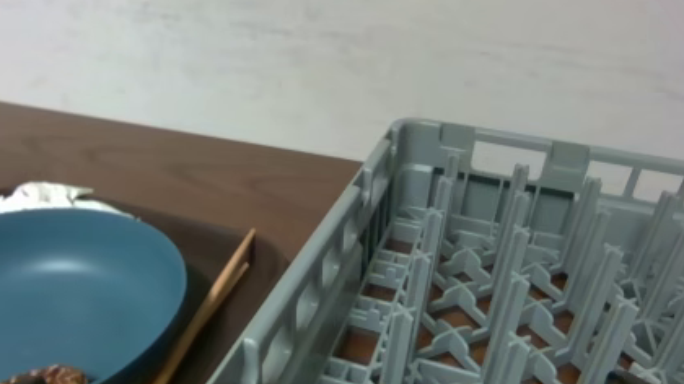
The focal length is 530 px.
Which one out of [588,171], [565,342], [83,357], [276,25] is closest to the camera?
[83,357]

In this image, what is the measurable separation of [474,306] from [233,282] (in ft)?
0.58

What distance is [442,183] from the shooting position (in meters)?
0.46

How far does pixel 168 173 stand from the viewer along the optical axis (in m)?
0.57

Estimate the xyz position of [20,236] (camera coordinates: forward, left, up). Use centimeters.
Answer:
(37.1, 23.2, -3.2)

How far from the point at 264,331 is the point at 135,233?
0.645 ft

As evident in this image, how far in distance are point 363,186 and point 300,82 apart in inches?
11.24

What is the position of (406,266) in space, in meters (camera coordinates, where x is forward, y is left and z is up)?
(0.416, -0.050, -0.059)

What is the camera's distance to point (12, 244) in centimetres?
36.8

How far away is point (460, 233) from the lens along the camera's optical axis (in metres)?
0.46

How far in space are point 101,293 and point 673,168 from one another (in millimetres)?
445

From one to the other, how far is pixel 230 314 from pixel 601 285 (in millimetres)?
241

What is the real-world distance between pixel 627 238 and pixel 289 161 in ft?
1.19

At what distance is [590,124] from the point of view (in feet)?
1.83

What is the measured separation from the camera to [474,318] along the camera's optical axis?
0.37 metres

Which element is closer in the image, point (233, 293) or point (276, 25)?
point (233, 293)

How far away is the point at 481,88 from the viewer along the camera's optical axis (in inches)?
22.51

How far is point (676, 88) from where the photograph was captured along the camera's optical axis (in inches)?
20.74

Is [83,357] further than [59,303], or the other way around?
[59,303]

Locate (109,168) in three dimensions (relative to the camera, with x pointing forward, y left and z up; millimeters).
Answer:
(570, 253, 25)

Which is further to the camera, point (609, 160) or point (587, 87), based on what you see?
point (587, 87)

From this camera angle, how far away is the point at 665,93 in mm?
530

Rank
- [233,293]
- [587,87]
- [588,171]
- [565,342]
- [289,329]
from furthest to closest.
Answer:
[587,87]
[588,171]
[233,293]
[565,342]
[289,329]
